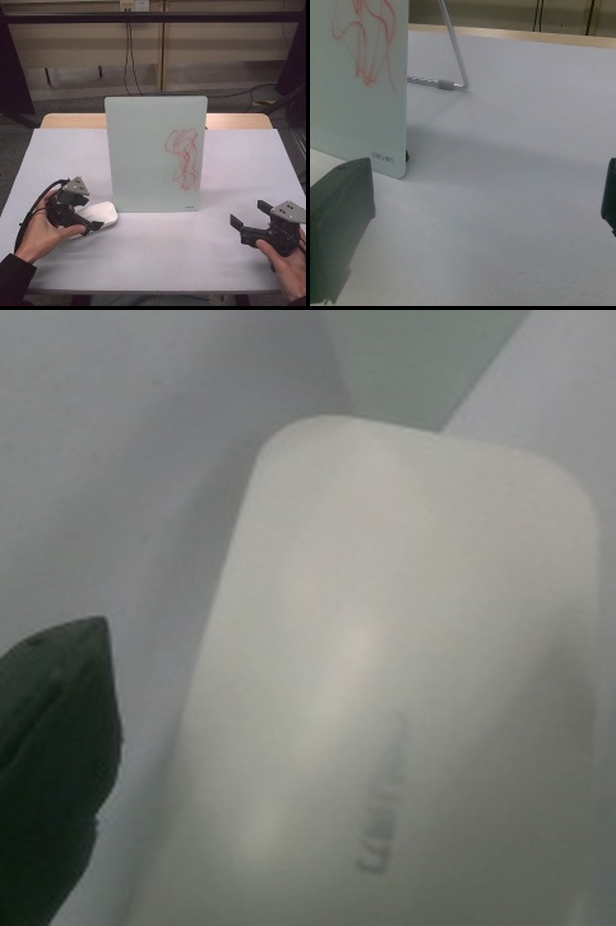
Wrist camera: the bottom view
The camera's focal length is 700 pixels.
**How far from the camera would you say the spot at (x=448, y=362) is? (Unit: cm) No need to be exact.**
about 15 cm

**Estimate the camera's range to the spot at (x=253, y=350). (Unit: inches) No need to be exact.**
about 6 in

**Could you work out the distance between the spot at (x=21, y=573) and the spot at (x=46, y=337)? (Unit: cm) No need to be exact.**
about 6 cm

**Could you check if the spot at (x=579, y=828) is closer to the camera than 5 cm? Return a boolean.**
false

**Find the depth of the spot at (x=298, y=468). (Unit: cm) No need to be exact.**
about 12 cm

